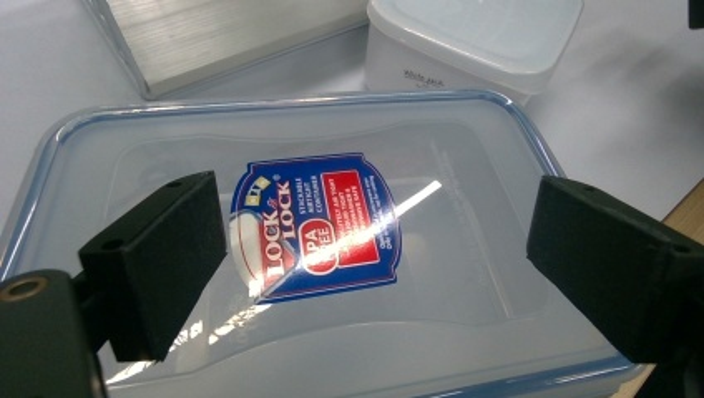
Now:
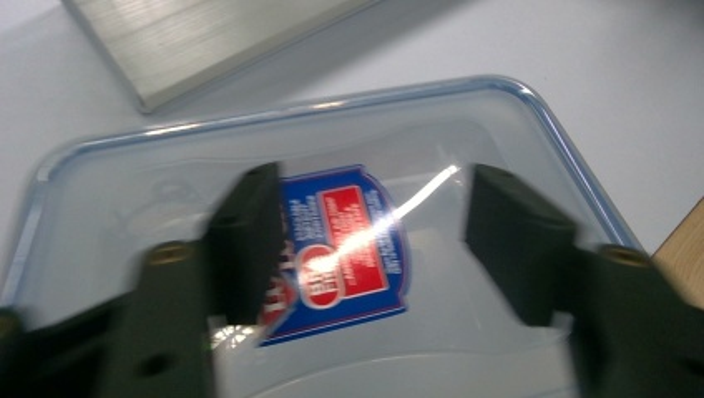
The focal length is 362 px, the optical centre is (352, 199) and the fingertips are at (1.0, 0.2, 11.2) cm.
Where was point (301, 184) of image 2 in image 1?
[304, 165]
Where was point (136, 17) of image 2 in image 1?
[148, 9]
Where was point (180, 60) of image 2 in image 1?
[188, 53]
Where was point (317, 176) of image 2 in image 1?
[320, 159]
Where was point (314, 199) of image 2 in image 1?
[316, 179]
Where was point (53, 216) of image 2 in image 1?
[62, 172]
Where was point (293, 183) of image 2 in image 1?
[297, 163]
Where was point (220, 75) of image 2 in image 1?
[225, 70]
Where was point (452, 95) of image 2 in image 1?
[445, 101]
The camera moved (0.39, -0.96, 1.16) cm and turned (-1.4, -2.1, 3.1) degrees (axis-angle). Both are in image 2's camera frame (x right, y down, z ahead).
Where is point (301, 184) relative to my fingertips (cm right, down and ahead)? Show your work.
In image 1: (304, 165)
Lens distortion: small
Corrected for the turn = (304, 165) rotated by (1.4, 2.1, -3.1) degrees = (315, 159)
Disparity in y = 159 − 184 = -25 px
Pixels from centre = 159 − 199 = -40 px
Depth = (focal length × move down − pixels from centre × move ahead) / disparity = (362 × (-0.96) − (-40) × 1.16) / (-25) = (-347.52 − (-46.4)) / (-25) = -301.12 / (-25) = 12.0 cm
Right of the camera = (x − centre x) × depth / focal length = (301 − 352) × 12.0 / 362 = -1.7 cm
Down from the camera = (y − centre y) × depth / focal length = (184 − 199) × 12.0 / 362 = -0.5 cm
From the fingertips = (right, down, depth) − fingertips = (-1.7, -0.5, 12.0) − (1.0, 0.2, 11.2) = (-2.7, -0.7, 0.8) cm
Is that point where the fingertips would close? maybe
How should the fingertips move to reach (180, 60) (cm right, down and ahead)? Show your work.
In image 1: (188, 53)
Lens distortion: small
Corrected for the turn = (188, 53) rotated by (1.4, 2.1, -3.1) degrees = (194, 54)
Disparity in x = 194 − 180 = 14 px
Pixels from centre = 194 − 352 = -158 px
Depth = (focal length × move right − pixels from centre × move ahead) / disparity = (362 × 0.39 − (-158) × 1.16) / 14 = (141.18 − (-183.28)) / 14 = 324.46 / 14 = 23.2 cm
Right of the camera ≈ -11.1 cm
Down from the camera ≈ -9.0 cm
From the fingertips = (right, down, depth) − fingertips = (-11.1, -9.0, 23.2) − (1.0, 0.2, 11.2) = (-12.1, -9.2, 12.0) cm
Is that point where the fingertips would close? no
